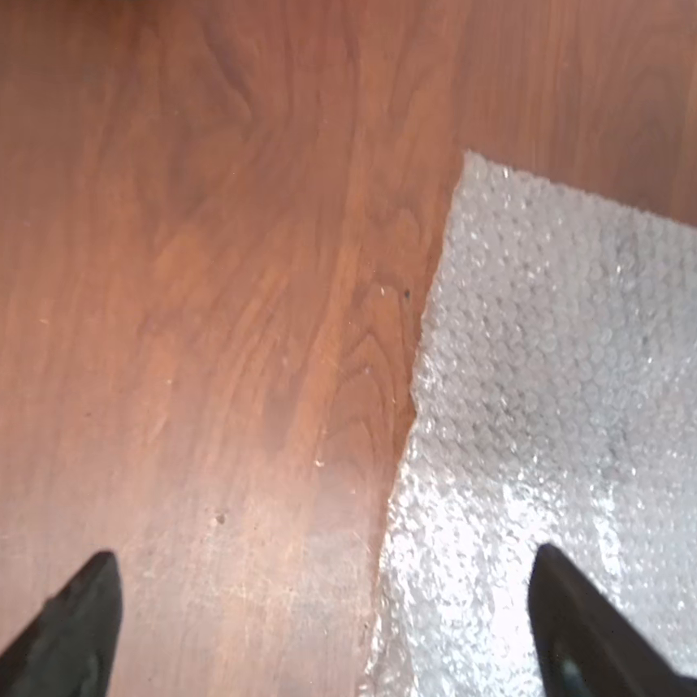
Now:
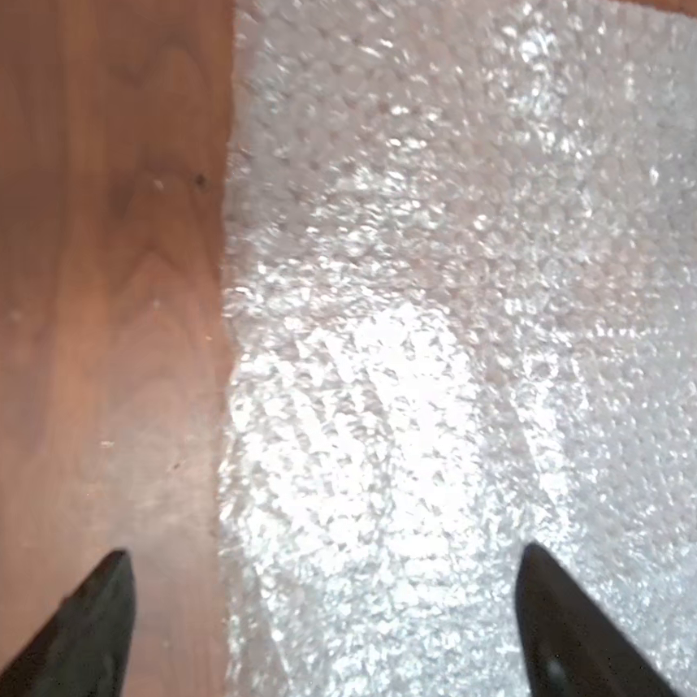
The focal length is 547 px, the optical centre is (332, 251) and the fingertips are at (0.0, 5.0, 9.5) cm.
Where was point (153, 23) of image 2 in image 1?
[397, 193]
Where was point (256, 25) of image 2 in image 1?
[459, 203]
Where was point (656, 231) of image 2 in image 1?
[694, 382]
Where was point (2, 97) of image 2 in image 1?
[306, 223]
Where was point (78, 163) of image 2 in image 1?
[340, 270]
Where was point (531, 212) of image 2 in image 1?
[611, 352]
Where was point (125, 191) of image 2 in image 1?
[362, 292]
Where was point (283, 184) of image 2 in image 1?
[458, 305]
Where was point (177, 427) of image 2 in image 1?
[364, 462]
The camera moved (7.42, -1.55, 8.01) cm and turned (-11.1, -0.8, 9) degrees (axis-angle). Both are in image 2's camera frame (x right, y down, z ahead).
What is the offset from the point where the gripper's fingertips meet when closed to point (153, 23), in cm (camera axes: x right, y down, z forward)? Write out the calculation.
In image 1: (397, 193)
Lens distortion: small
Without the rotation = (397, 193) rotated by (11.1, 0.8, -9) degrees = (389, 72)
Parallax in x = 389 - 153 = 236 px
Pixels from centre = 389 - 332 = 57 px
Depth = (focal length * move right - pixels from centre * move ahead) / parallax = (547 * 7.42 - 57 * 8.01) / 236 = (4058.74 - 456.57) / 236 = 3602.17 / 236 = 15.3 cm
Right of the camera: about -5.0 cm
Down from the camera: about -6.0 cm
Offset = (right, down, depth) - fingertips = (-5.0, -6.0, 15.3) - (0.0, 5.0, 9.5) = (-5.0, -11.0, 5.8) cm
If I closed now, would that point be between the fingertips? no
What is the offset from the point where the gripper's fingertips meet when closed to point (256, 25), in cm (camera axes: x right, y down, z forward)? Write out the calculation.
In image 1: (459, 203)
Lens distortion: small
Without the rotation = (459, 203) rotated by (11.1, 0.8, -9) degrees = (454, 72)
Parallax in x = 454 - 256 = 198 px
Pixels from centre = 454 - 332 = 122 px
Depth = (focal length * move right - pixels from centre * move ahead) / parallax = (547 * 7.42 - 122 * 8.01) / 198 = (4058.74 - 977.22) / 198 = 3081.52 / 198 = 15.6 cm
Right of the camera: about -2.2 cm
Down from the camera: about -6.0 cm
Offset = (right, down, depth) - fingertips = (-2.2, -6.0, 15.6) - (0.0, 5.0, 9.5) = (-2.2, -11.0, 6.1) cm
If I closed now, would that point be between the fingertips? no
